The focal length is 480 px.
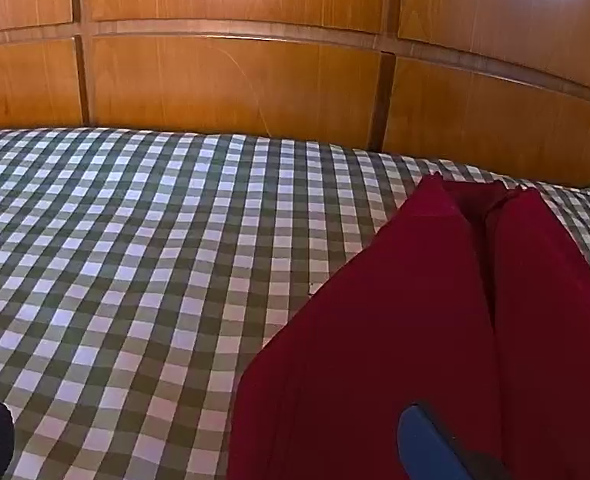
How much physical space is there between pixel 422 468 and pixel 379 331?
0.661ft

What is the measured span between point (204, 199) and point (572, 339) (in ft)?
1.141

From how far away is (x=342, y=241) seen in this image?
426 mm

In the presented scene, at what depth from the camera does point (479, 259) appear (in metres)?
0.366

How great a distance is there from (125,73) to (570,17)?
0.640 meters

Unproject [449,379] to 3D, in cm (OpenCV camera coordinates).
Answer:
(9.6, 8.1, 26.9)

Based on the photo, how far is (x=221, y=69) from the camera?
615 millimetres

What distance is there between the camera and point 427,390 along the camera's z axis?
26.4cm

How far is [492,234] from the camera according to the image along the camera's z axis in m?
0.387

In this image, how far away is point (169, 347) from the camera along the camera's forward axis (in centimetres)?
29.3

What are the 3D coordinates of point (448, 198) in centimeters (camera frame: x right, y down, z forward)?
(15.2, -4.2, 44.9)

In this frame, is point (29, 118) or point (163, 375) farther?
point (29, 118)

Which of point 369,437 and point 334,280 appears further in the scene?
point 334,280

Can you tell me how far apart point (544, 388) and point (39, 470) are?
0.298 metres

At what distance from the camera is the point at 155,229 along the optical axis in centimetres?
40.6

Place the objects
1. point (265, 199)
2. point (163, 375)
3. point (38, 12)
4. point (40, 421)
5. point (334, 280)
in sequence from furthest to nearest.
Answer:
point (38, 12)
point (265, 199)
point (334, 280)
point (163, 375)
point (40, 421)

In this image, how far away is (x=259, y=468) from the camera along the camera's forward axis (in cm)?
22.3

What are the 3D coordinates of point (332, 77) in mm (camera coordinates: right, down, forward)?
(55, -217, 613)

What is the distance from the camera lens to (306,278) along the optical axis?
0.373 m

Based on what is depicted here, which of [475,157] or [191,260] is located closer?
[191,260]

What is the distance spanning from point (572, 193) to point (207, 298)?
549mm

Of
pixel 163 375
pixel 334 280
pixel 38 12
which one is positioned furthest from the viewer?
pixel 38 12

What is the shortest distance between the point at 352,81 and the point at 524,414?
0.485 meters
